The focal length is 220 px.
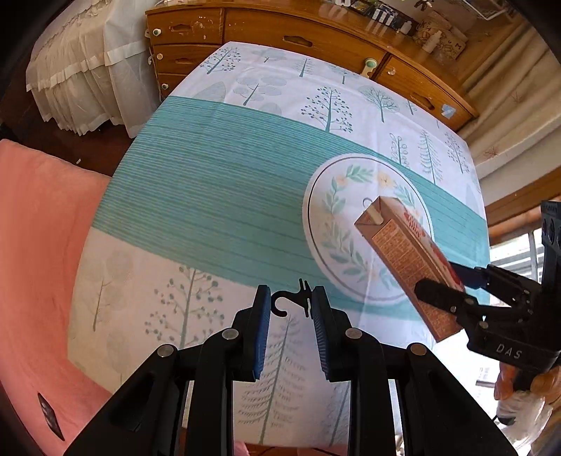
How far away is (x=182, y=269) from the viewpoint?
0.649 ft

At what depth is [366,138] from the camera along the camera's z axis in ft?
0.97

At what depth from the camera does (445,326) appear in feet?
0.43

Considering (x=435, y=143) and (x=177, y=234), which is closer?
(x=177, y=234)

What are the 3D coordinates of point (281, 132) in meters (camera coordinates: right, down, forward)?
(-0.012, -0.145, 0.265)

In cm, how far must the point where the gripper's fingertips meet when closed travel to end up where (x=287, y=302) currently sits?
8.4

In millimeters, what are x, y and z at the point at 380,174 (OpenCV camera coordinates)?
(129, -95, 281)

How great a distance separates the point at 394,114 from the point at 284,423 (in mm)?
526

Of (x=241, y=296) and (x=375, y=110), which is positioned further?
(x=375, y=110)

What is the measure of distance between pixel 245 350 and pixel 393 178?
1.003 ft

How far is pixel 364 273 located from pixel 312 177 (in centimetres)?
12.9

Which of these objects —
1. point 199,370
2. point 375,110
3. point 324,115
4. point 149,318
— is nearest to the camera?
point 199,370

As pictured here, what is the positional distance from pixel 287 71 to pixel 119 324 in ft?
1.53

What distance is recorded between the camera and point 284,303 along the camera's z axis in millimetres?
210

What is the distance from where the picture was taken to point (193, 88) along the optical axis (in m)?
0.26

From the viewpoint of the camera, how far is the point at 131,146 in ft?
0.72

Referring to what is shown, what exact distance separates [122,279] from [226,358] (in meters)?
0.20

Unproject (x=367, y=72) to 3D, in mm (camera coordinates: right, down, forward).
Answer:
(224, -488, 457)

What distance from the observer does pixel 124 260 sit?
0.18m

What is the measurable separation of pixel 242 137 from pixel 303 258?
0.560 feet

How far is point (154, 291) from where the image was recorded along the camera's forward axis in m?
0.18

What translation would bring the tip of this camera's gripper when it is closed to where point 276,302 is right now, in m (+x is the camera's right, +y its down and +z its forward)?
(-0.013, 0.026, 0.077)

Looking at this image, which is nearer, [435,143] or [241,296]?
[241,296]

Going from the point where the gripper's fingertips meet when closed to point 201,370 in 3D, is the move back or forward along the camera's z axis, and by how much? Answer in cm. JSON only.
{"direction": "back", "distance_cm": 7.8}

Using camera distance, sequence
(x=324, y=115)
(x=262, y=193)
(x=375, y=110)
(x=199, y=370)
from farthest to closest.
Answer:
1. (x=375, y=110)
2. (x=324, y=115)
3. (x=262, y=193)
4. (x=199, y=370)

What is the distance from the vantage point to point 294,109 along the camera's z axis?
0.28 meters

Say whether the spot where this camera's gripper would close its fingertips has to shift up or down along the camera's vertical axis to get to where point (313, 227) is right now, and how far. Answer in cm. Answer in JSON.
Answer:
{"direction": "up", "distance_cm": 4.9}
